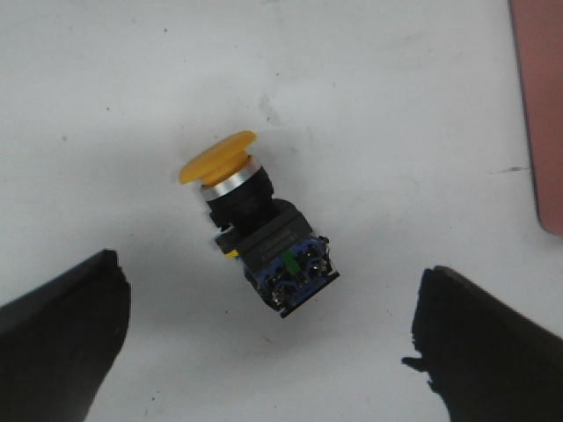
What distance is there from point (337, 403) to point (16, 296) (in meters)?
0.158

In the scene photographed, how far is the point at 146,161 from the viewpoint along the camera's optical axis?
0.196 metres

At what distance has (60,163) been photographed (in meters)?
0.187

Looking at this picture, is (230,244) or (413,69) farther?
(413,69)

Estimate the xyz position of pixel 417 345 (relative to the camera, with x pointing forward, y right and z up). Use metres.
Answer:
(0.103, 0.032, -0.036)

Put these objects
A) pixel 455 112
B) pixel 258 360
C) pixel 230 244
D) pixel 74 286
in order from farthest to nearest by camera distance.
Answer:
1. pixel 455 112
2. pixel 258 360
3. pixel 230 244
4. pixel 74 286

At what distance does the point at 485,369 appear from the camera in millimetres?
79

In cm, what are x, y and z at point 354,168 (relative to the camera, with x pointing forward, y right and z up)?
(22.2, 3.8, 1.2)

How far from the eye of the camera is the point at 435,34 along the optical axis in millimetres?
233

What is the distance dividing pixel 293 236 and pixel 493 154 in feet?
0.438

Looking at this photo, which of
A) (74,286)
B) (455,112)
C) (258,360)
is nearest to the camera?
(74,286)

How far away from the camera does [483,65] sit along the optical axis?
0.786 ft

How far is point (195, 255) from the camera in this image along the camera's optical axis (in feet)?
0.665

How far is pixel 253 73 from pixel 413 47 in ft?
0.288

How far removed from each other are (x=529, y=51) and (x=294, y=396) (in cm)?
22.0

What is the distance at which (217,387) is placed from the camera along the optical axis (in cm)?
20.5

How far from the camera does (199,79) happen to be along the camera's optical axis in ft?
0.663

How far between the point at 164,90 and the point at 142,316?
0.103 metres

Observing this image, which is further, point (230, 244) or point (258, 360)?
point (258, 360)

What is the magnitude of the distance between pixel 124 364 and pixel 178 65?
13.7 cm

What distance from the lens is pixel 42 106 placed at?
18.5cm

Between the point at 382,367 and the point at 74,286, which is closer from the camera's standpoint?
the point at 74,286

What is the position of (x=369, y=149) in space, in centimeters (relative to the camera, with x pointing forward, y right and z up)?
(22.4, 4.6, 2.2)
